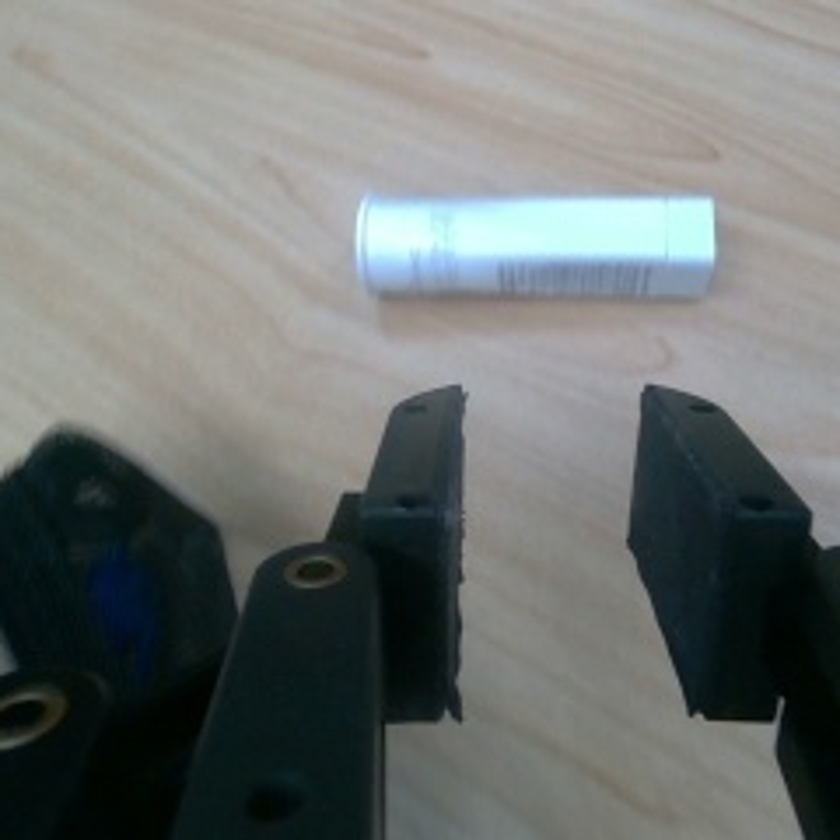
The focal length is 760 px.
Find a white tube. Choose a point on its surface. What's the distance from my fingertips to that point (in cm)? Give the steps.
Where the fingertips would meet: at (535, 463), depth ≈ 11.2 cm
White tube: at (537, 246), depth ≈ 18.8 cm
Ahead = object depth − fingertip depth = 18.8 − 11.2 = 7.6 cm
Right of the fingertips ≈ 0.7 cm
Down from the fingertips ≈ -4.9 cm
Total distance = √(ahead² + right² + down²) = √(7.6² + 0.7² + (-4.9)²) = 9.1 cm
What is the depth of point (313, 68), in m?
0.25
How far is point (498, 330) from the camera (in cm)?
20.3
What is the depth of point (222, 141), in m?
0.24
